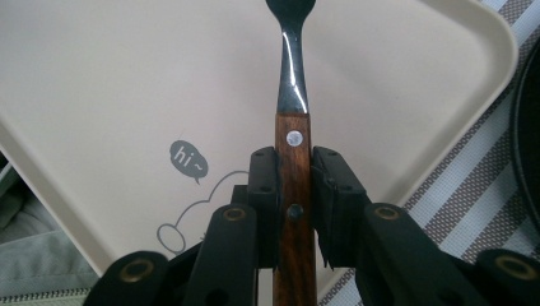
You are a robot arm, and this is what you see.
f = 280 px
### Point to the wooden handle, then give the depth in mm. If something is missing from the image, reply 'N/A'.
(293, 191), 87 mm

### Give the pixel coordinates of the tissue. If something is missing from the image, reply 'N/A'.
N/A

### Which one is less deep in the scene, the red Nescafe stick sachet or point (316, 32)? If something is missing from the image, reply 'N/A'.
N/A

